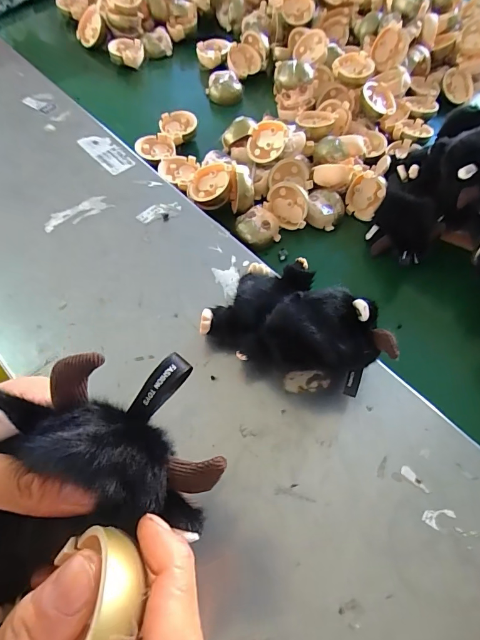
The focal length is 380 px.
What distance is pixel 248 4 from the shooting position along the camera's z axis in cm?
66.4

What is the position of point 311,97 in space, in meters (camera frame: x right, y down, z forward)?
(0.095, -0.282, 0.523)

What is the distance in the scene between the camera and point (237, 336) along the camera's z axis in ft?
1.019

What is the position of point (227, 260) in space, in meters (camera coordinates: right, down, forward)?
(-0.011, -0.056, 0.387)

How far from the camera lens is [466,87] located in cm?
57.8

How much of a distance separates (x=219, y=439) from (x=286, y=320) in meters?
0.105

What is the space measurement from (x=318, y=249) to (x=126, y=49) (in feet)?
1.376

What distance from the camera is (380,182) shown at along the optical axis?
1.388ft

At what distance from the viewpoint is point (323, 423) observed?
293mm

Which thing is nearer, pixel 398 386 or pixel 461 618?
pixel 461 618

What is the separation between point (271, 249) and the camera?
0.436 m

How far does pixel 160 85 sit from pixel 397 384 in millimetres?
560

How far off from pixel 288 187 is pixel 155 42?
376 mm

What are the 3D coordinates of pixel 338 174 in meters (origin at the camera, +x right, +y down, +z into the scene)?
(0.109, -0.156, 0.433)

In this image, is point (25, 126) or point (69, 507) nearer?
point (69, 507)

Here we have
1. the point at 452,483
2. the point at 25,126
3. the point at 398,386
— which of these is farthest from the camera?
the point at 25,126

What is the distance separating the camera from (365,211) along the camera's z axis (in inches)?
17.73

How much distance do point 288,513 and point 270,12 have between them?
71.7cm

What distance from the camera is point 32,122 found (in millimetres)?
508

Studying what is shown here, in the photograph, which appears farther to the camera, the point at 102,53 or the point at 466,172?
the point at 102,53

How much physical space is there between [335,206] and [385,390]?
22.4 cm

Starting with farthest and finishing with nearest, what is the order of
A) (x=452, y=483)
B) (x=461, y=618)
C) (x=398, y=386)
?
(x=398, y=386) > (x=452, y=483) > (x=461, y=618)

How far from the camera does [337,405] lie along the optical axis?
302 mm
